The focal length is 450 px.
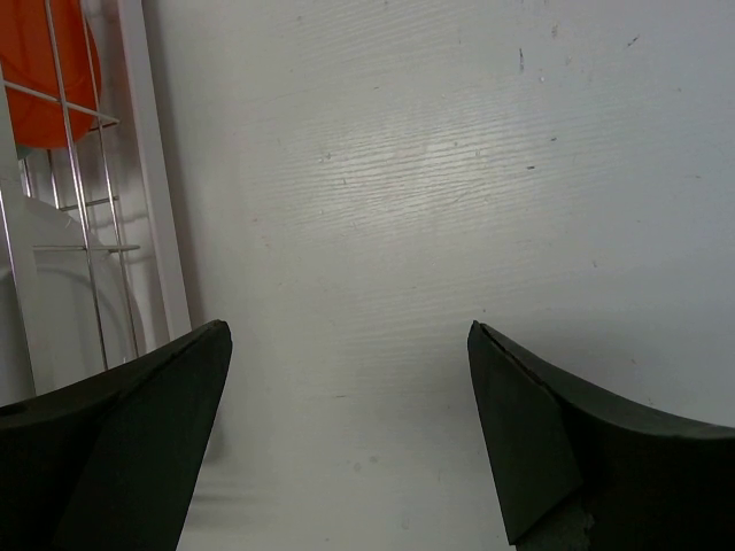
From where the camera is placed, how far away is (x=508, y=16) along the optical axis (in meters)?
0.285

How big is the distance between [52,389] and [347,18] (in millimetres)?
294

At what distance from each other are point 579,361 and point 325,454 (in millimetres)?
198

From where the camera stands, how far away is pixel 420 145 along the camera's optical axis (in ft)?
1.008

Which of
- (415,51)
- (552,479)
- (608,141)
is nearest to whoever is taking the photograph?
(552,479)

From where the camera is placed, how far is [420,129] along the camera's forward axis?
30.6cm

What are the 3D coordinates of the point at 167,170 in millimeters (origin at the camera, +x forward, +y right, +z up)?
(361, -162, 90)

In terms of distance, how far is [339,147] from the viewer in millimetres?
322

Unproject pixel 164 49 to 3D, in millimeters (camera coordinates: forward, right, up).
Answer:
(351, -160, 183)

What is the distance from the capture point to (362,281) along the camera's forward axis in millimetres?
327

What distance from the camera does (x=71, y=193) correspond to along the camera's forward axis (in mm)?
370

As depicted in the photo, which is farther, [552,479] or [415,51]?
[415,51]

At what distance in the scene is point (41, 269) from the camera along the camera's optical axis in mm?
245

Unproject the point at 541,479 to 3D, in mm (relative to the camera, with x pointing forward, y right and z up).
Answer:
(90, 35, -40)

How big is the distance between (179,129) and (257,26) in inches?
3.89

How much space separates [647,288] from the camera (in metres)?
0.279

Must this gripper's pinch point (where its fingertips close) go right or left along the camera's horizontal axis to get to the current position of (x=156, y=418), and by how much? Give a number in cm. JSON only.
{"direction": "left", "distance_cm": 4.0}

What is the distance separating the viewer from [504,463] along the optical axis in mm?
113

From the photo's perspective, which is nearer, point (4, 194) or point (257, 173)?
point (4, 194)

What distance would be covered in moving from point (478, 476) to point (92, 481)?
29.3 centimetres

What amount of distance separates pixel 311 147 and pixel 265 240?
0.078 m

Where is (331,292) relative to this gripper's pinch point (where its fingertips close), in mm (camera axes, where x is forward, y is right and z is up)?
(185, -21, 9)

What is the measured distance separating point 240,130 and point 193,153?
0.045m

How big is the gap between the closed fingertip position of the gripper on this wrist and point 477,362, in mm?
42

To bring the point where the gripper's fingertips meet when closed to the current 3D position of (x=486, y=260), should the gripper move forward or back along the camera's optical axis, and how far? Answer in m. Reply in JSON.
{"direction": "forward", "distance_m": 0.154}

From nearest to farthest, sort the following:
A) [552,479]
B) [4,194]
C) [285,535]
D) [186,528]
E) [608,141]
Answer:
[552,479] → [4,194] → [608,141] → [285,535] → [186,528]
